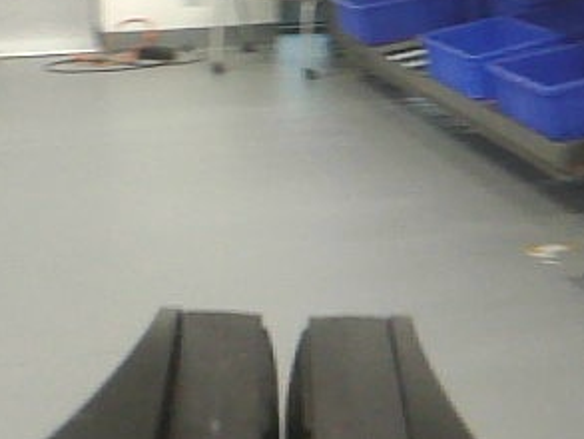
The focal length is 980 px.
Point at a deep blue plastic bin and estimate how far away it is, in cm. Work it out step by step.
Pixel: (463, 48)
Edges: (429, 73), (559, 41)
Size in the image = sqrt((559 - 429)^2 + (73 - 41)^2) = 134 px
Physical size ≈ 40.3 cm
Distance = focal length * physical size / size in the image = 980 * 40.3 / 134 = 294.7 cm
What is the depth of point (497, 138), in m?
2.832
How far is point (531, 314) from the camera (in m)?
2.103
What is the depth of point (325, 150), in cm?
309.7
